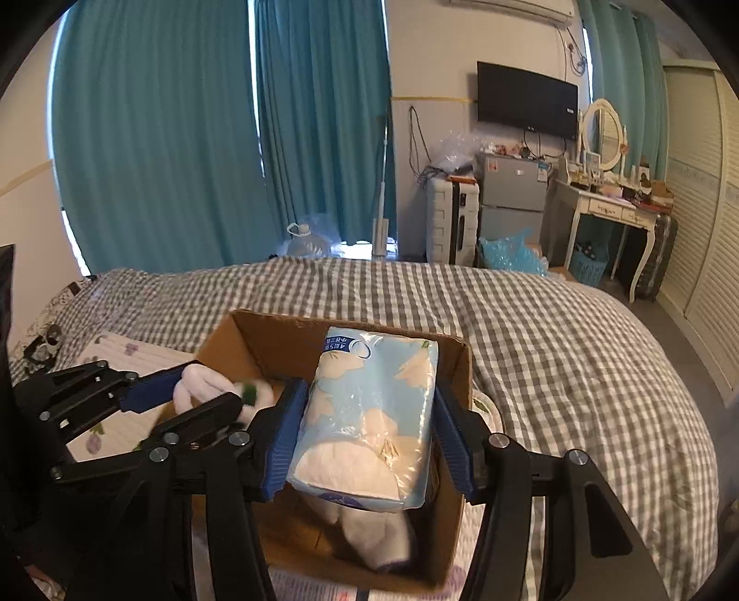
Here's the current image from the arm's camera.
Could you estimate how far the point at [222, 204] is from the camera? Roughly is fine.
1435 millimeters.
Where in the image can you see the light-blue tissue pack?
[370, 416]
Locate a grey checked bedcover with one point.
[578, 347]
